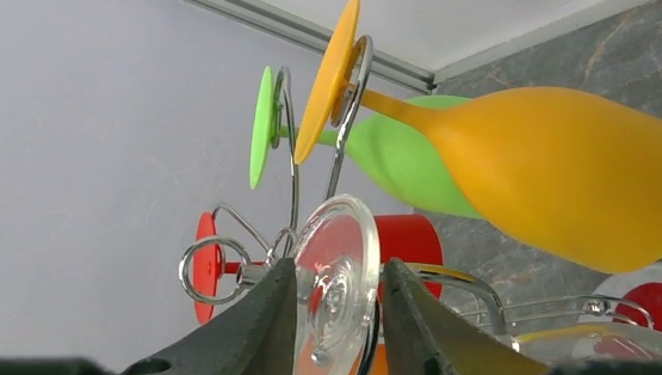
> Find how much deeper the spot at [173, 49] is than the spot at [255, 272] in this image.
45.4 cm.
> Find how much deeper the spot at [620, 206] is than the spot at [398, 293] in this image.
10.1 cm.
> Find how much deeper the spot at [79, 276] is than the spot at [320, 355] in this image.
49.9 cm.
> what depth is the spot at [352, 327] at
14.0 cm.
